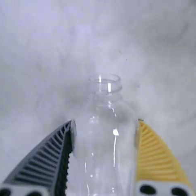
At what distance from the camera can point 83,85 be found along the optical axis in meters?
0.130

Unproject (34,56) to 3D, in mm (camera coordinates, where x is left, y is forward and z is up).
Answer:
(43, 125, 28)

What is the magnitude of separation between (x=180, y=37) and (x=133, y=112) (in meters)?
0.059

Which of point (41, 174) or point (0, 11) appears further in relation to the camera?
point (0, 11)

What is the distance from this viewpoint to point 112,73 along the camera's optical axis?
0.127 meters

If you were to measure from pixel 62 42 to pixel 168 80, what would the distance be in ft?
0.252

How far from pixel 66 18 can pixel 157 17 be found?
0.058 m

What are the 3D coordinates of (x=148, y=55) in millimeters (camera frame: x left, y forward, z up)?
(-34, 124, 29)

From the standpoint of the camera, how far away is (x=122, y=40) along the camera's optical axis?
0.121m

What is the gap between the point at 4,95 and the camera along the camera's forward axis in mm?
133

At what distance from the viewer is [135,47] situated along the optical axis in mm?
123

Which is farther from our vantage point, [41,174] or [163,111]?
[163,111]

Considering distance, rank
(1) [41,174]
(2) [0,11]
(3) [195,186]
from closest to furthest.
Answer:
(1) [41,174], (2) [0,11], (3) [195,186]

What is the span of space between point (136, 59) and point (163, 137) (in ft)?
0.208

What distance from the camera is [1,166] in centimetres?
15.0

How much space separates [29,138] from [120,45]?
9.7 cm

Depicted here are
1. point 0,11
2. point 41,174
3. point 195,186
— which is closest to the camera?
point 41,174

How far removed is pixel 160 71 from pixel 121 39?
34 millimetres

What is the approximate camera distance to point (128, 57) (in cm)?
12.4

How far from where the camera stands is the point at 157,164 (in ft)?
0.288

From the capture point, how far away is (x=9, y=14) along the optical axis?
0.117 m

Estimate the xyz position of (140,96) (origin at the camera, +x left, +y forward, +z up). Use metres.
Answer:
(-0.030, 0.132, 0.001)

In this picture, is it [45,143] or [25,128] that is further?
[25,128]
